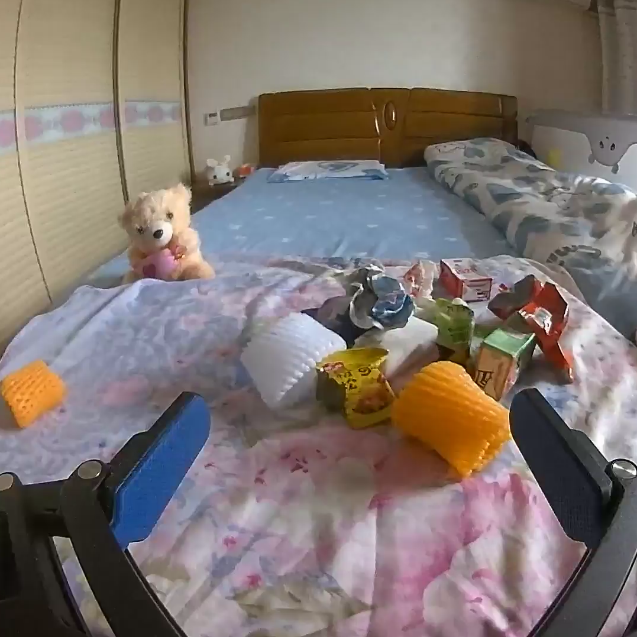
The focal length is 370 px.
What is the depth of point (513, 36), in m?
1.936
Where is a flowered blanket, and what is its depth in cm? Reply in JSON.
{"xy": [629, 250], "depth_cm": 54.3}
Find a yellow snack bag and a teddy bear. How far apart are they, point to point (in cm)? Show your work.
Yellow snack bag: at (352, 386), depth ≈ 27.1 cm
Teddy bear: at (165, 245), depth ≈ 57.5 cm
Difference across the image ≈ 36.3 cm
Depth difference = 57.5 − 27.1 = 30.4 cm
Straight-line distance = √(difference across the image² + depth difference²) = √(36.3² + 30.4²) = 47.3 cm
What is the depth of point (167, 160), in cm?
212.0
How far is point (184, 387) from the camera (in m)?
0.324
